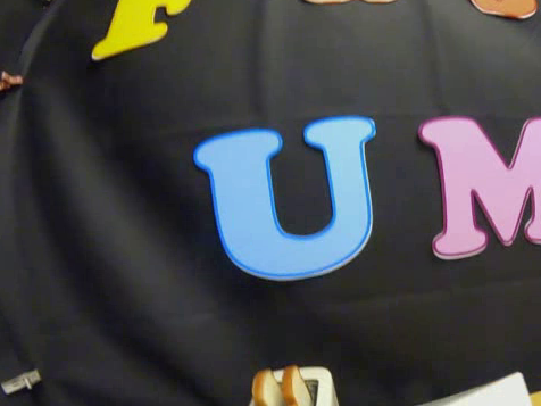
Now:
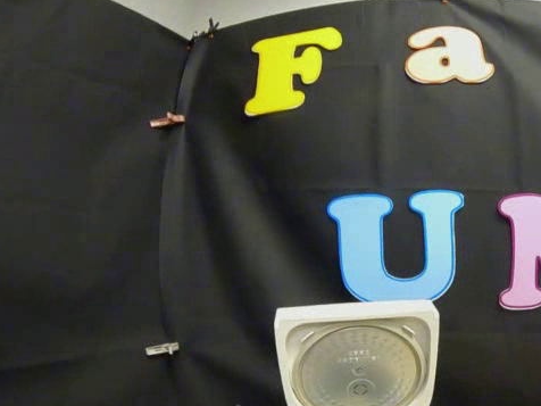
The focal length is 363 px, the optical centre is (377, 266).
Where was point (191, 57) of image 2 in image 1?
[45, 15]
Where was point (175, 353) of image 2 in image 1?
[37, 385]
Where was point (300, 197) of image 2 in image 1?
[157, 146]
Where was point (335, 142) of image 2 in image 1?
[204, 73]
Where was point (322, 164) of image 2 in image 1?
[185, 101]
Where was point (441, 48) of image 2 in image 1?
out of view
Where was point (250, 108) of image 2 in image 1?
[99, 51]
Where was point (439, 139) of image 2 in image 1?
[336, 59]
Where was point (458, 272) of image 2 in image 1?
[377, 218]
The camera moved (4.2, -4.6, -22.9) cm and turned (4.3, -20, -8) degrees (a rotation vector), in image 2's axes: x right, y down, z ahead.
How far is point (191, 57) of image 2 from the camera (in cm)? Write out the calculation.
Match in image 1: (45, 15)
Lens distortion: too large to triangulate
Depth ≈ 92.7 cm
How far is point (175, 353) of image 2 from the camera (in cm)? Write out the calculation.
Match in image 1: (37, 385)
Lens distortion: too large to triangulate
Depth ≈ 91.7 cm
